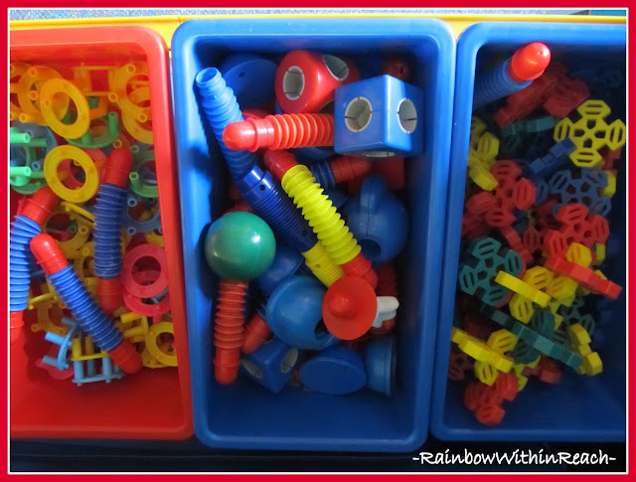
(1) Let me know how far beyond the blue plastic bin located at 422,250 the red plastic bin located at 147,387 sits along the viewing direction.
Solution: The red plastic bin located at 147,387 is 118 mm farther back.
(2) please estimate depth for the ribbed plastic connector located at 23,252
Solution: 641 mm or so.
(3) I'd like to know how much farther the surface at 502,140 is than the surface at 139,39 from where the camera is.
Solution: Around 119 mm deeper.
